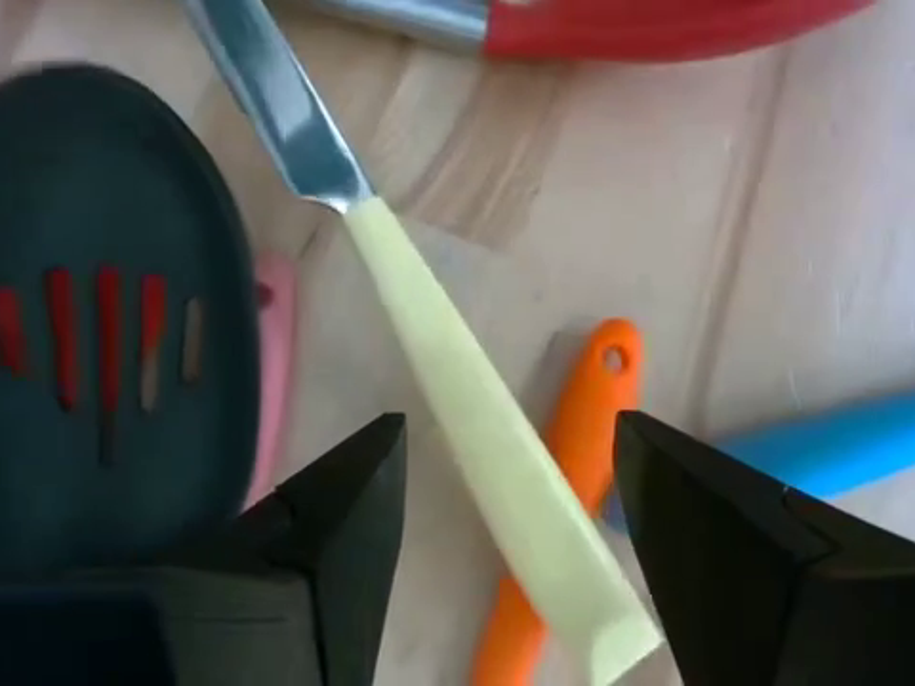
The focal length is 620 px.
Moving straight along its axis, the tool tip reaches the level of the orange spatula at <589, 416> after 1.4 inches.
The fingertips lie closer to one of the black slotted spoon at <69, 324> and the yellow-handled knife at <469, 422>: the yellow-handled knife.
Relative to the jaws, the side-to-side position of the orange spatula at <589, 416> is 0.7 inches to the right.
